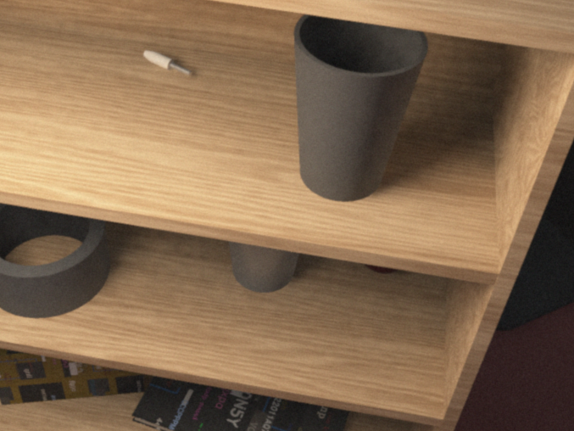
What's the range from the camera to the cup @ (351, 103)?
roughly 427 mm
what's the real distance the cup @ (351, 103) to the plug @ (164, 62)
roughly 197 mm
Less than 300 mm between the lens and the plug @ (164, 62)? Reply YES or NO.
NO
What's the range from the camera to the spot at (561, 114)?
roughly 375 mm
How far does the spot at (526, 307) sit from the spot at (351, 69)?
roughly 473 mm
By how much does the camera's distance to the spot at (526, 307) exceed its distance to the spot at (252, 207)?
roughly 378 mm
